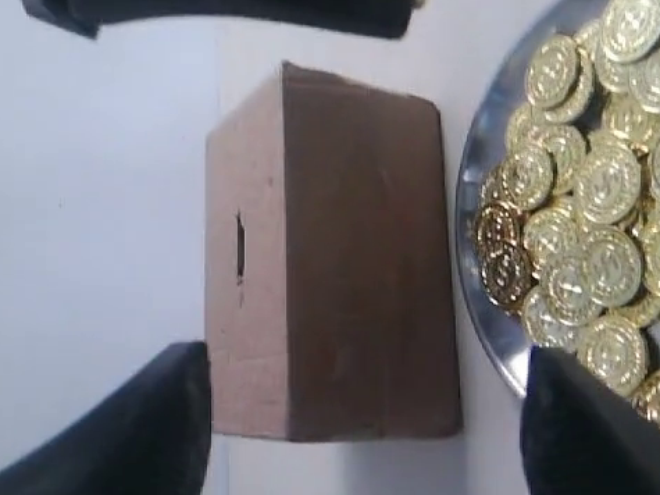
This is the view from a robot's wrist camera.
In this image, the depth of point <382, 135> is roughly 393 mm.
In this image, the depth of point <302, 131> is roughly 367 mm.
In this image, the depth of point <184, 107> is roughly 797 mm.
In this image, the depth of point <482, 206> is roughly 353 mm.
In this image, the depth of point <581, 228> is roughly 301 mm.
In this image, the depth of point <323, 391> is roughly 344 mm.
